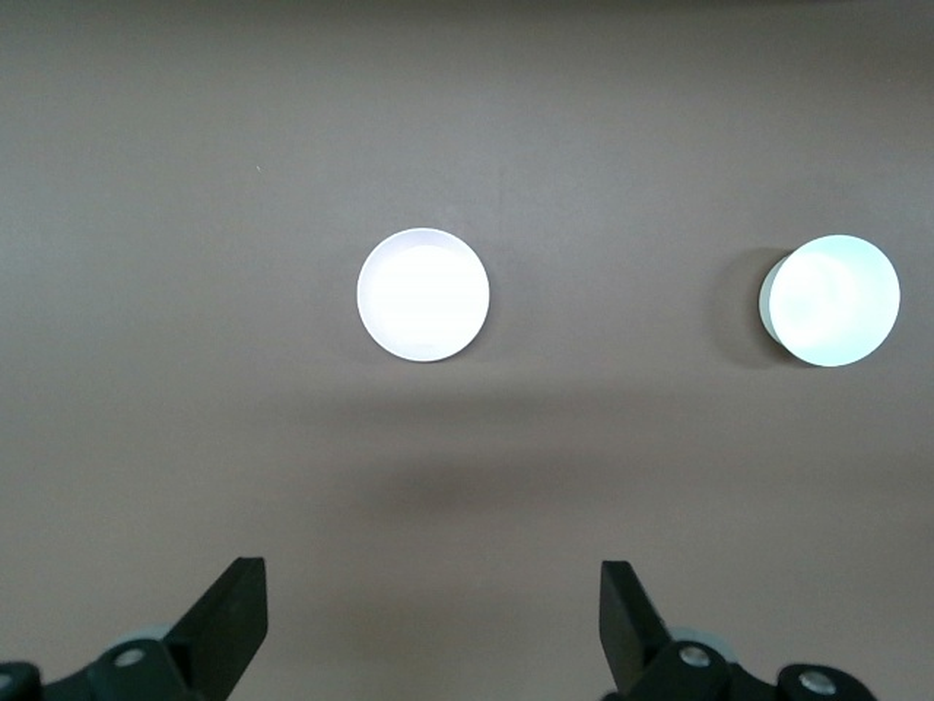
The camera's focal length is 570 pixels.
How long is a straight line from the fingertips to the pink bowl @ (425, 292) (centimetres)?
41.0

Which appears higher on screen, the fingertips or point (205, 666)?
the fingertips

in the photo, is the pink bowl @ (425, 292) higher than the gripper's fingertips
yes

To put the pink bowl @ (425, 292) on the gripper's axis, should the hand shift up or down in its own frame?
up

